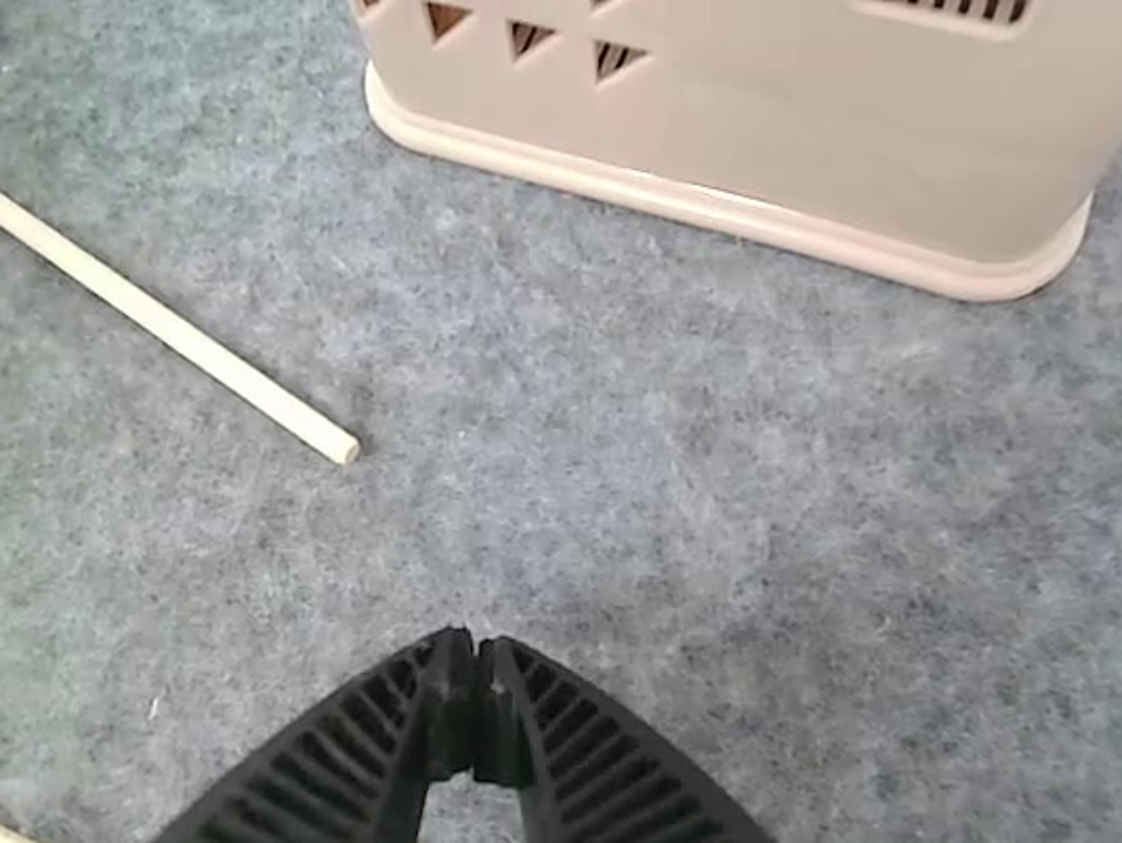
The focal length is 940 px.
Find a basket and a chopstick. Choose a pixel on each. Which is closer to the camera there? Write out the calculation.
Basket: at (740, 150), depth ≈ 16.8 cm
Chopstick: at (131, 305), depth ≈ 19.1 cm
Compare the depths: 16.8 < 19.1
Answer: basket
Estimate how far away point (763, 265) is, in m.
0.183
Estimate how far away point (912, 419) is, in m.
0.169
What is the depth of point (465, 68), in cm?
17.5
